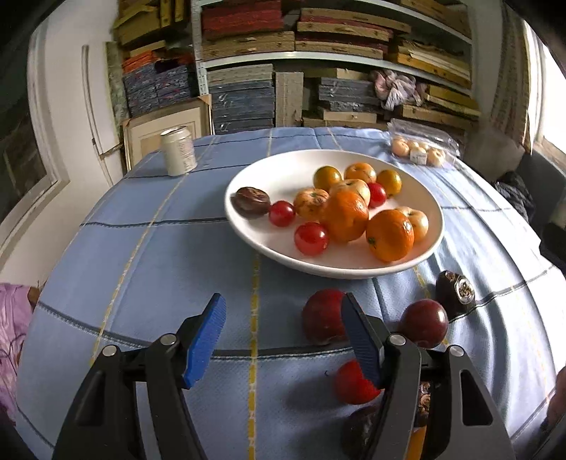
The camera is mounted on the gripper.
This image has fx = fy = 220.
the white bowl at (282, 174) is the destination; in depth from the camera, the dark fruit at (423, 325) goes farther
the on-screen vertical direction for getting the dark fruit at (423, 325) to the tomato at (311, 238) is up
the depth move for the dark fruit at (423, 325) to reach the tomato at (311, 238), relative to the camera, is farther
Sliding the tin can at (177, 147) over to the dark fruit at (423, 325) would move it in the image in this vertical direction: down.
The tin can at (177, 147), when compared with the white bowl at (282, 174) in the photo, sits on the left.
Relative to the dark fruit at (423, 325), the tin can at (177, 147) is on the left in the image.
